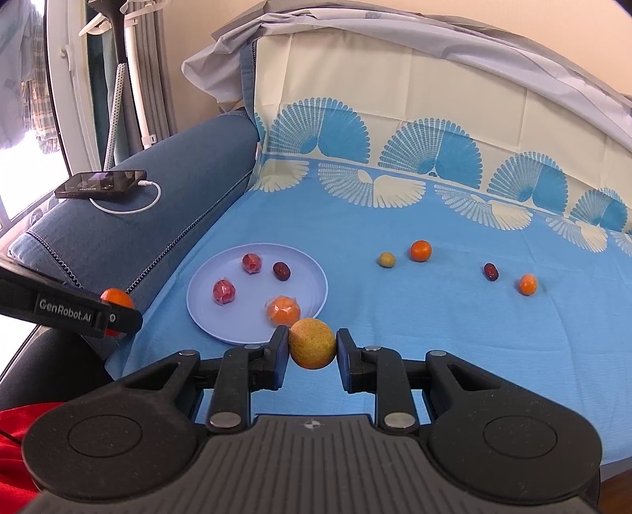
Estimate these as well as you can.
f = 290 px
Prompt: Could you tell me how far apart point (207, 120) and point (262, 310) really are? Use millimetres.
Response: It's about 587 millimetres.

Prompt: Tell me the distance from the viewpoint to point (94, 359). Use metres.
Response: Looks like 0.292 metres.

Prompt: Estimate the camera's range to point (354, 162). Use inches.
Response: Close to 28.9 inches.

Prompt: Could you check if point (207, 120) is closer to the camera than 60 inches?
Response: yes

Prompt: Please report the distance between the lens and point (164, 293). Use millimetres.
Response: 401 millimetres from the camera.

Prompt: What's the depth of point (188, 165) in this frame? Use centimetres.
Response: 49.9 centimetres from the camera.

